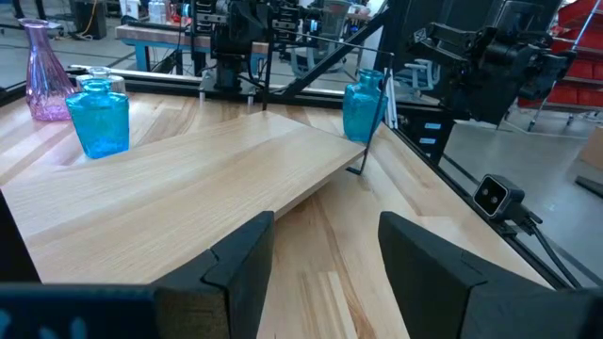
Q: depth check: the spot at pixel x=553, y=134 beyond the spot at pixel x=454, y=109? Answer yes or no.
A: yes
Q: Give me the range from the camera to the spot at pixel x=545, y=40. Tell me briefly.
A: I'd estimate 71.8 cm.
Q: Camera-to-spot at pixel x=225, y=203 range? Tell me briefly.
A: The spot at pixel x=225, y=203 sits about 28.9 cm away.
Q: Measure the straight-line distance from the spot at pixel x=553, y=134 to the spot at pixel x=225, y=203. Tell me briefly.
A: My estimate is 506.7 cm.
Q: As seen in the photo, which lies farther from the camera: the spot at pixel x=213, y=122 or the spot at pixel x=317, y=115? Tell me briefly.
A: I think the spot at pixel x=317, y=115.
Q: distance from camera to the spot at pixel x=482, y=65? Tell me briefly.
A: Roughly 71.0 cm from the viewpoint.
